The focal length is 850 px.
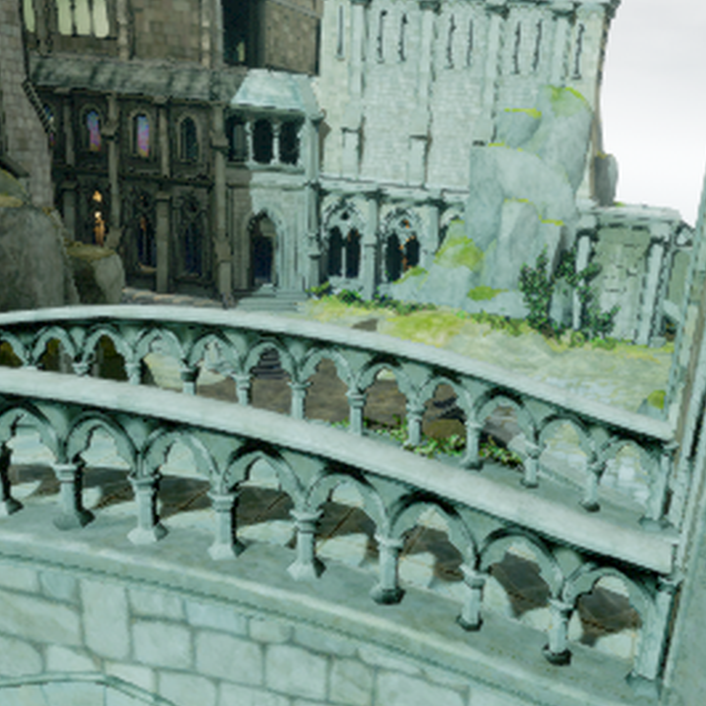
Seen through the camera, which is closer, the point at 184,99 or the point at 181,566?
the point at 181,566

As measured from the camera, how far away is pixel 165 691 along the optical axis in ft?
23.0

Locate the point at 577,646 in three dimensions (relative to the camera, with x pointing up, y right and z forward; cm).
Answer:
(-229, 175, 619)

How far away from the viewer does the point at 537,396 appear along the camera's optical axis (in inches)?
340

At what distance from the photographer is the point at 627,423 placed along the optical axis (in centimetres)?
836

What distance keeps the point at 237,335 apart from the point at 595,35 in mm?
35814

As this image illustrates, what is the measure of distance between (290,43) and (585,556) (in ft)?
161

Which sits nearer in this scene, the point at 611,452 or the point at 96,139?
the point at 611,452

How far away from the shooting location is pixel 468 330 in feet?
126

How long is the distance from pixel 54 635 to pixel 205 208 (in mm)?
38251

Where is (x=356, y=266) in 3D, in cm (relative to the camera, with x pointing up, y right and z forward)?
(473, 57, 5193)

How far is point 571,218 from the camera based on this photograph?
133ft

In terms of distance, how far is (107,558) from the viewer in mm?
6691

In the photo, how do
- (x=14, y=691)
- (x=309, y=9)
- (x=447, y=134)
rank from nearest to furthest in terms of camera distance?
1. (x=14, y=691)
2. (x=447, y=134)
3. (x=309, y=9)

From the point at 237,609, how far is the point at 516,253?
117ft

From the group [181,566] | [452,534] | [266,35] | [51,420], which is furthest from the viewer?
[266,35]

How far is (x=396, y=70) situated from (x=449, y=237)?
26.9 ft

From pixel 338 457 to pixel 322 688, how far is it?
1.94 m

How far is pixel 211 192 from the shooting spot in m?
44.0

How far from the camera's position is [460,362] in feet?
29.1

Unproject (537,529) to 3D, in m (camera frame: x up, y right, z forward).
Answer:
(-1.24, 1.29, 5.68)

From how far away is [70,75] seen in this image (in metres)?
45.7

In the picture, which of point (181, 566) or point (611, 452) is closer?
point (181, 566)
